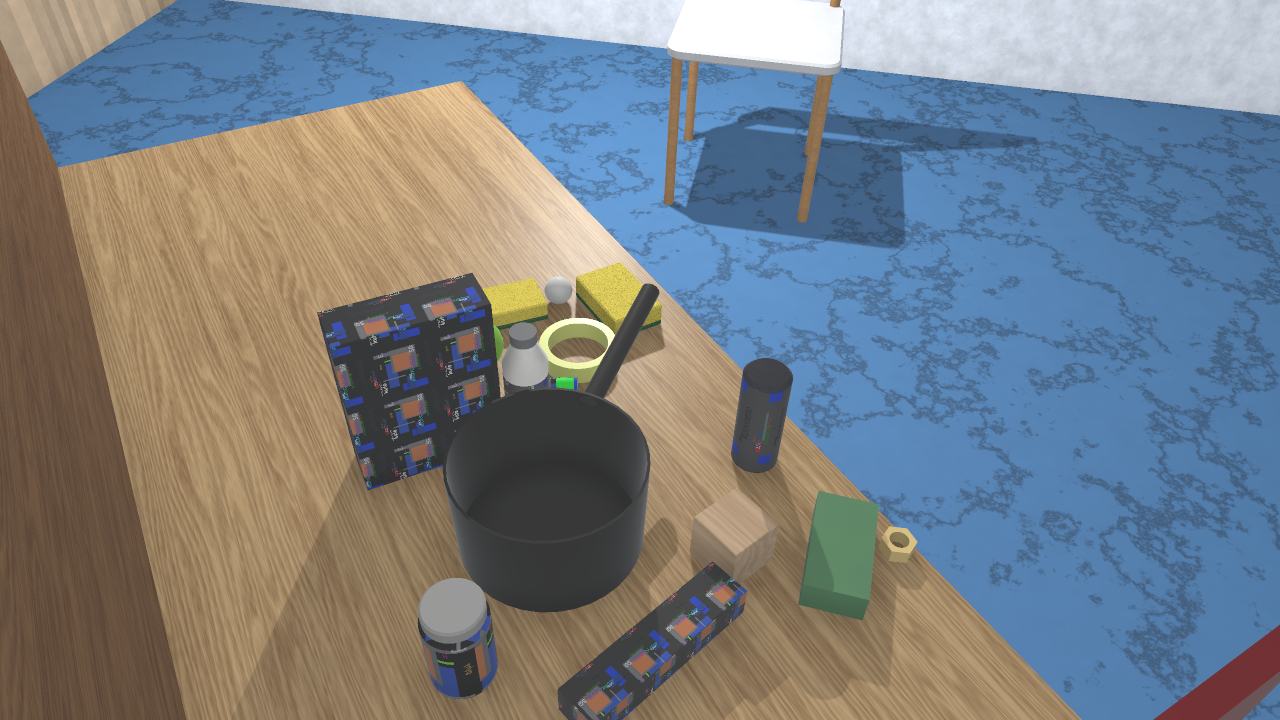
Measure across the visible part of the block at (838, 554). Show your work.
Physical span ~ 6.6 cm
Endpoints: (807, 550), (873, 560)
Span in pixels = sqrt((873 - 807)**2 + (560 - 550)**2) = 67 px
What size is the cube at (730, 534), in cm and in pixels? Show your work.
Physical span ~ 8.3 cm
Endpoints: (705, 509), (762, 566)
Span in pixels = sqrt((762 - 705)**2 + (566 - 509)**2) = 81 px
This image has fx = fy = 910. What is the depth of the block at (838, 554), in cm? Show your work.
Depth = focal length * physical span / span in pixels = 910 * 6.6 / 67 = 89.6 cm
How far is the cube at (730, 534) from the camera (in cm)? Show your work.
Depth = focal length * physical span / span in pixels = 910 * 8.3 / 81 = 93.2 cm
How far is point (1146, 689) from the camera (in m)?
1.526
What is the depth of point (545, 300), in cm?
120.4
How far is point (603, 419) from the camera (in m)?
0.960
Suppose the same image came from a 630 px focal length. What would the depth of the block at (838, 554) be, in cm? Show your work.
Depth = focal length * physical span / span in pixels = 630 * 6.6 / 67 = 62.1 cm
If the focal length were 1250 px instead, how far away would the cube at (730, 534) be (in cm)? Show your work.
Depth = focal length * physical span / span in pixels = 1250 * 8.3 / 81 = 128.1 cm
